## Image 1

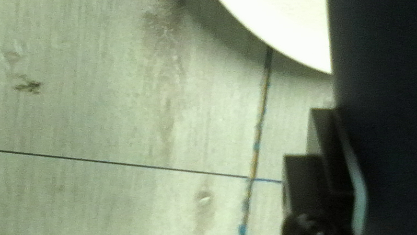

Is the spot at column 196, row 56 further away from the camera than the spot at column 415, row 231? yes
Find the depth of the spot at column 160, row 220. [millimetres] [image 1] 343 mm
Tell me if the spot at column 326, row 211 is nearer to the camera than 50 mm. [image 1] no
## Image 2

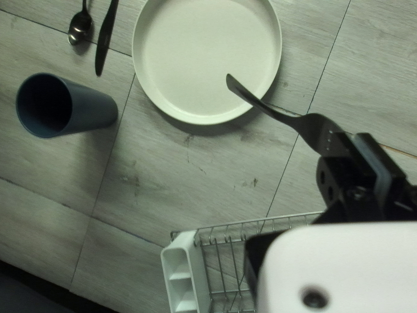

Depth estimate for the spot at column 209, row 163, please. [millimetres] 557 mm
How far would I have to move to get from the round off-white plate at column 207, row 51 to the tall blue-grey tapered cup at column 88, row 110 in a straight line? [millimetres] 217 mm
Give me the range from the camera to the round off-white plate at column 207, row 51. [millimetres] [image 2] 537 mm
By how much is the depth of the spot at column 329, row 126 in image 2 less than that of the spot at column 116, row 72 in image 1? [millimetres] 171 mm
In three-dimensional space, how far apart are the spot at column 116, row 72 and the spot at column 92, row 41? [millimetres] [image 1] 21 mm
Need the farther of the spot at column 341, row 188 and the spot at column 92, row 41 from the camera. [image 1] the spot at column 92, row 41
